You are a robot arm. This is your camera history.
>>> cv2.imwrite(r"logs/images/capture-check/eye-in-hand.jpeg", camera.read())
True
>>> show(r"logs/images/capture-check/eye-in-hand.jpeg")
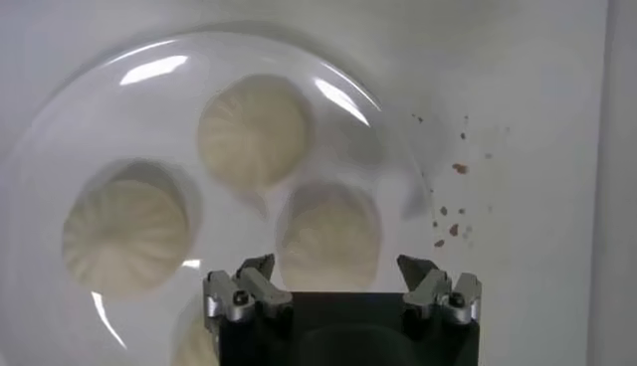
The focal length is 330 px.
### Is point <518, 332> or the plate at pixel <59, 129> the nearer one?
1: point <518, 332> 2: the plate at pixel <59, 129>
2

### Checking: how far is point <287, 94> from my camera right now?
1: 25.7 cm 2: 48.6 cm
1

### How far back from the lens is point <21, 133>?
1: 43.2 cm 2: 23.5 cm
2

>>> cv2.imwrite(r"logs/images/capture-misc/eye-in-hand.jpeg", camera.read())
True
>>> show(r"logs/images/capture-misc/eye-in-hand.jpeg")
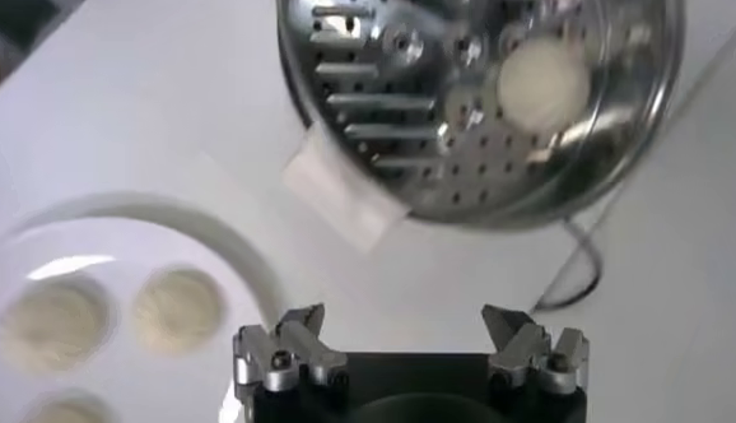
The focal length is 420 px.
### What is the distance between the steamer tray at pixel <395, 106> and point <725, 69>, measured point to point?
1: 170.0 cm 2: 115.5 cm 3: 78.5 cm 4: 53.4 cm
4

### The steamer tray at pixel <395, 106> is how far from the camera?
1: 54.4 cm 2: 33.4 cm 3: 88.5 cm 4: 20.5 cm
2

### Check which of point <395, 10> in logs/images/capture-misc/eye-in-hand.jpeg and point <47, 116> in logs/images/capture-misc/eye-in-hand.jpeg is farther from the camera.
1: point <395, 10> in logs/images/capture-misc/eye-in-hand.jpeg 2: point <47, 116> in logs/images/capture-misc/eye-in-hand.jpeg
2

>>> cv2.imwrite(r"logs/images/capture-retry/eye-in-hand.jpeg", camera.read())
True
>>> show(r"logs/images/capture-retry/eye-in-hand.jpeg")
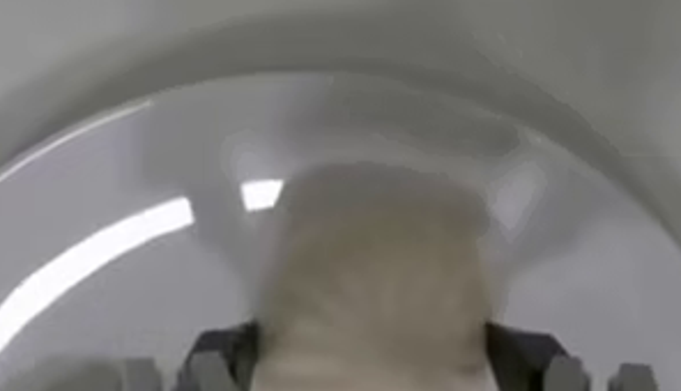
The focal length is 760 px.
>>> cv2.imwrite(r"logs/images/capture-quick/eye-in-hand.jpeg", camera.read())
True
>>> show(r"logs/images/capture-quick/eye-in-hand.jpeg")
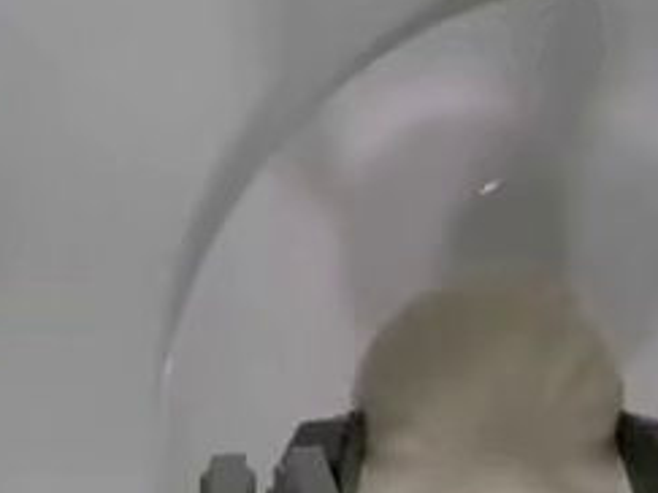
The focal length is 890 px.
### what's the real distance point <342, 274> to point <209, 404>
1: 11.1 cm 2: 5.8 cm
2

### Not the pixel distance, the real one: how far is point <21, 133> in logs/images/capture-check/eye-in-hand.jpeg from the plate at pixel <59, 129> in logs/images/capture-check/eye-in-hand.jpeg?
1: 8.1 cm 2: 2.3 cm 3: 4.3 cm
3

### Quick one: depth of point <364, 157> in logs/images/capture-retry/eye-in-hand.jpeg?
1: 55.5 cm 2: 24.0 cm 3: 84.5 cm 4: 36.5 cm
2

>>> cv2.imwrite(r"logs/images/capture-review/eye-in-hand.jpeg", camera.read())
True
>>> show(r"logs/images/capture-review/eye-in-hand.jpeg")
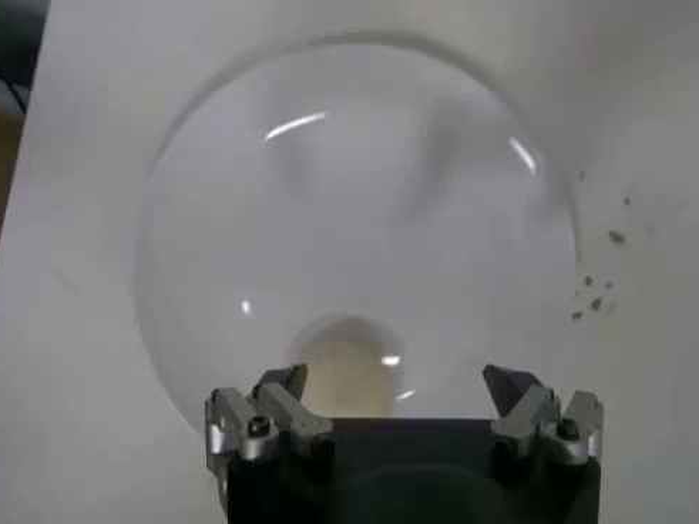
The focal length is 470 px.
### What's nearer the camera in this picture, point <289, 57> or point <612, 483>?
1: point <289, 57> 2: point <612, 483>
1

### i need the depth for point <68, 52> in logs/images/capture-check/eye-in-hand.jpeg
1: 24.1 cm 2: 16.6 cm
1

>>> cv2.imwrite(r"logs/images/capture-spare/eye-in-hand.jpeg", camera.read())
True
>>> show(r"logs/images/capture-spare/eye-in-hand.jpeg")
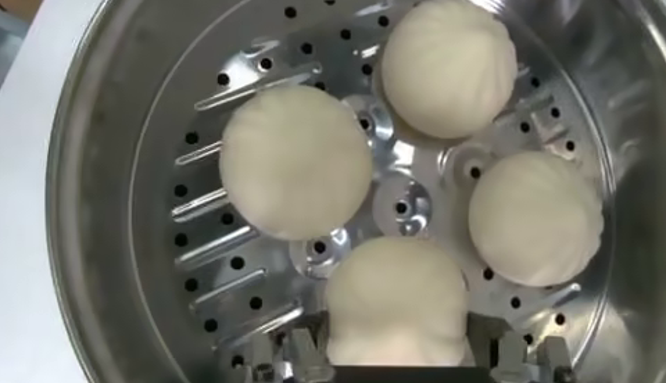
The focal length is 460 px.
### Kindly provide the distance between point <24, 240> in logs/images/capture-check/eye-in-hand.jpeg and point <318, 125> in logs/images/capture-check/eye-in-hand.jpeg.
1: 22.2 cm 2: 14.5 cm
1

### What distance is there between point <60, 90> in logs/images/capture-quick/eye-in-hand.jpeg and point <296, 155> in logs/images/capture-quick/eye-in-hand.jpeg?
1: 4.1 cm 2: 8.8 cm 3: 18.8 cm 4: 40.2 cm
2

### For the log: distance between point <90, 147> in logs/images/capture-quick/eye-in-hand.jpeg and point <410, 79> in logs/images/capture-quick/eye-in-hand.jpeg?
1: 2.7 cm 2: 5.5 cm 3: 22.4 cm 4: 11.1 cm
4

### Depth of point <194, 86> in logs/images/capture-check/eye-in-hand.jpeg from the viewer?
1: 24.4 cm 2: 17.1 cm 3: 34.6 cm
1

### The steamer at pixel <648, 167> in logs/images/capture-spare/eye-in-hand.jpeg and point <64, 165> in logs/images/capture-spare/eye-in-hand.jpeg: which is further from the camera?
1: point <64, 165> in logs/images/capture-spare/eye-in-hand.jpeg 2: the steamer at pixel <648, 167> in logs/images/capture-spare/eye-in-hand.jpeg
2

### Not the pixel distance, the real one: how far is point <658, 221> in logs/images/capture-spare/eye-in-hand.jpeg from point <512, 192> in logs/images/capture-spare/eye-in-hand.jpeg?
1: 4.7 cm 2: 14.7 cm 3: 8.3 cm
3

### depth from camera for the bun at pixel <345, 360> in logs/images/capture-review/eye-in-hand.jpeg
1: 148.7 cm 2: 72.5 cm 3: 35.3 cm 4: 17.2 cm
3

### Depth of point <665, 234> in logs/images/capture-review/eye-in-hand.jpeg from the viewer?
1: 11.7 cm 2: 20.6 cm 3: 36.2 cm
3

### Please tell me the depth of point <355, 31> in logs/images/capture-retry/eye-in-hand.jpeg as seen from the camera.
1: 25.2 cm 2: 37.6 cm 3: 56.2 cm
1

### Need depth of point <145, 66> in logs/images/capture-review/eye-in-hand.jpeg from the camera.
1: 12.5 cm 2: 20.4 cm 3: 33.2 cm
3

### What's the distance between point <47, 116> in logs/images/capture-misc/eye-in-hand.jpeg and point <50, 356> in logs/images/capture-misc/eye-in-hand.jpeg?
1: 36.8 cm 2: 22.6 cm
2

